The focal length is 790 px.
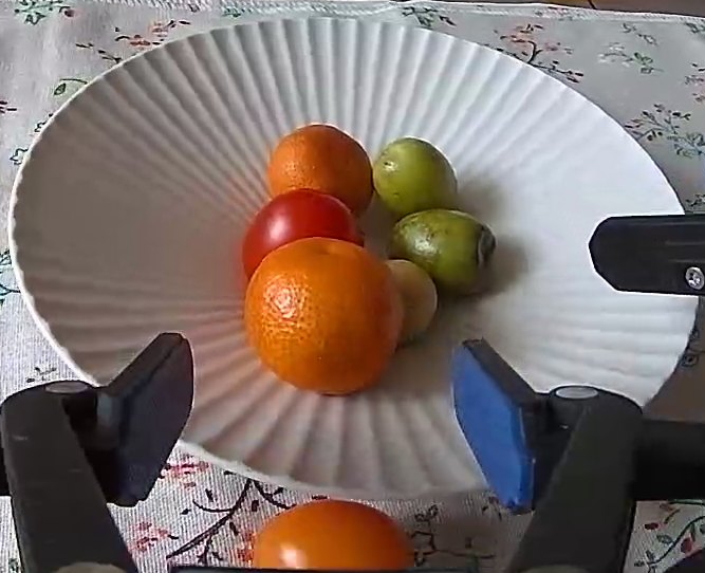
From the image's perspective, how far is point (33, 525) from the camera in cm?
7.1

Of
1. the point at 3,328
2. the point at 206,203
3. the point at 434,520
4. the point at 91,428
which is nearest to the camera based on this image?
the point at 91,428

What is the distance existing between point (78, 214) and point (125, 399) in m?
0.131

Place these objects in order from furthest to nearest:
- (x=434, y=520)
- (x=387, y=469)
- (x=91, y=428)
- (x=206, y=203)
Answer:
(x=206, y=203)
(x=434, y=520)
(x=387, y=469)
(x=91, y=428)

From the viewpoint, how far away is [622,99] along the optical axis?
0.375 meters

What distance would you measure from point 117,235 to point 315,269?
72 millimetres

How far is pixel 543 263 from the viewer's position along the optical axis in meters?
0.251

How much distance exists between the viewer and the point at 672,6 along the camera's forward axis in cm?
122.9

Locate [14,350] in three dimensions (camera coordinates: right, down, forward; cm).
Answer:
(-10.1, 2.1, 22.1)

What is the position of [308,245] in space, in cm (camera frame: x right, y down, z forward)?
(-1.1, -1.0, 20.0)

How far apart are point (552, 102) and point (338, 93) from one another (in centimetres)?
8.1

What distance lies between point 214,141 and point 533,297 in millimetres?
122

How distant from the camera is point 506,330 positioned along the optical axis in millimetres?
233

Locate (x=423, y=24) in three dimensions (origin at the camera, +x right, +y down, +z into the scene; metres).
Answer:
(0.037, -0.133, 0.386)

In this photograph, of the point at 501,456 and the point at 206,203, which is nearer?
the point at 501,456

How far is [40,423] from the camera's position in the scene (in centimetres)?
9.5

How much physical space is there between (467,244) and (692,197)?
145mm

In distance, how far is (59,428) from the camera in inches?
3.71

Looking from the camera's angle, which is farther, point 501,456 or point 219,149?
point 219,149

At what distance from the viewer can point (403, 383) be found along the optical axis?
8.49 inches

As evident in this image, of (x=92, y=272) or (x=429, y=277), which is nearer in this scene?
(x=92, y=272)

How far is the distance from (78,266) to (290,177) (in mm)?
75

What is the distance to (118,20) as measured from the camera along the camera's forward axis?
34.9cm
